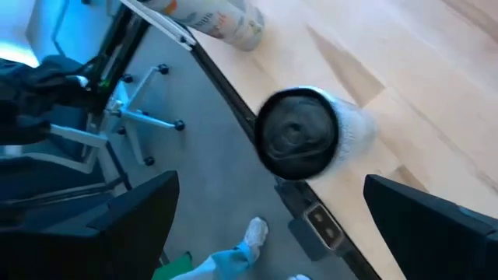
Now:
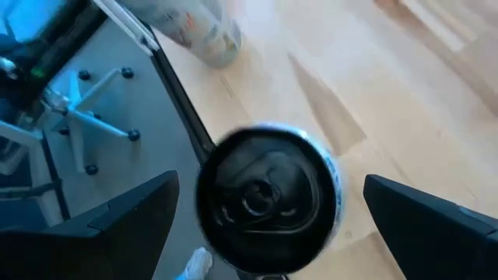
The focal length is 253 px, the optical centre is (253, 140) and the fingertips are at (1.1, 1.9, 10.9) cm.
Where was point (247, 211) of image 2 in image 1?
[287, 144]
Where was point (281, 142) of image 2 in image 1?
[303, 96]
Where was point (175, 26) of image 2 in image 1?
[211, 25]
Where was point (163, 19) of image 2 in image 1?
[201, 22]
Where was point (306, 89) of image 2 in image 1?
[326, 54]
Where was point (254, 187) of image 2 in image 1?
[290, 128]
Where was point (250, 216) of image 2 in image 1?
[289, 146]
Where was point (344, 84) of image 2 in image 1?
[358, 43]
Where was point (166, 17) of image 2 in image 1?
[204, 20]
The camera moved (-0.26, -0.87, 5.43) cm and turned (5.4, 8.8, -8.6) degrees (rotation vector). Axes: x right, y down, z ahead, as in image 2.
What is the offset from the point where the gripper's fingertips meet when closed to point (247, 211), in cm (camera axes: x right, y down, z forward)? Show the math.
Match in image 1: (287, 144)
Lens distortion: small
With the camera's turn undone = (287, 144) rotated by (-5.4, -8.8, 8.6) degrees = (245, 170)
Parallax in y = 170 - 211 = -41 px
Pixels from centre = 170 - 140 = 30 px
Depth = (focal length * move down - pixels from centre * move ahead) / parallax = (253 * (-0.87) - 30 * 5.43) / (-41) = (-220.11 - 162.9) / (-41) = -383.01 / (-41) = 9.3 cm
Right of the camera = (x - centre x) * depth / focal length = (247 - 253) * 9.3 / 253 = -0.2 cm
Down from the camera = (y - centre y) * depth / focal length = (211 - 140) * 9.3 / 253 = 2.6 cm
Offset = (right, down, depth) - fingertips = (-0.2, 2.6, 9.3) - (1.1, 1.9, 10.9) = (-1.3, 0.7, -1.6) cm
Between the fingers? yes
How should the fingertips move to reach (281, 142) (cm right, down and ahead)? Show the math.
Match in image 1: (303, 96)
Lens distortion: small, but the parallax is too slight for a reliable depth
Depth ~ 9.0 cm
Right of the camera = (x - centre x) * depth / focal length = (281 - 253) * 9.0 / 253 = 1.0 cm
Down from the camera = (y - centre y) * depth / focal length = (142 - 140) * 9.0 / 253 = 0.1 cm
Offset = (right, down, depth) - fingertips = (1.0, 0.1, 9.0) - (1.1, 1.9, 10.9) = (-0.1, -1.8, -1.9) cm
Between the fingers? no
